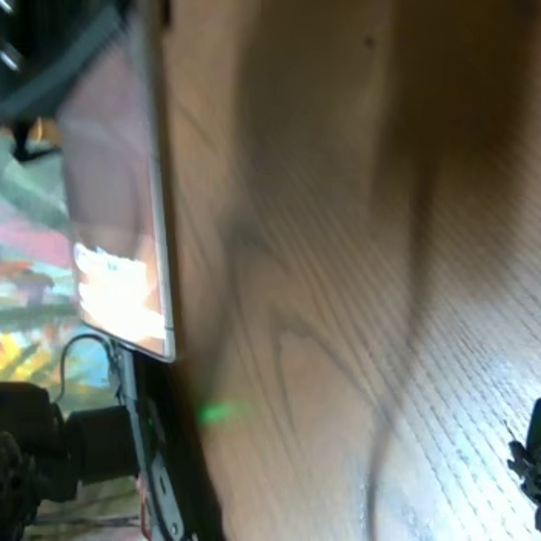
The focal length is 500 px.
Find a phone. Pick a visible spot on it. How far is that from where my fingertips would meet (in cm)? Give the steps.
Where the fingertips would meet: at (255, 457), depth ≈ 9.5 cm
Phone: at (112, 109), depth ≈ 17.0 cm
Forward = object depth − fingertip depth = 17.0 − 9.5 = 7.5 cm
Right of the fingertips ≈ -4.9 cm
Down from the fingertips ≈ -9.1 cm
Total distance = √(forward² + right² + down²) = √(7.5² + (-4.9)² + (-9.1)²) = 12.8 cm
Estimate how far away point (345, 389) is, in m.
0.281
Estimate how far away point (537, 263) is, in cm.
19.6
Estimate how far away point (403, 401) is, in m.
0.247
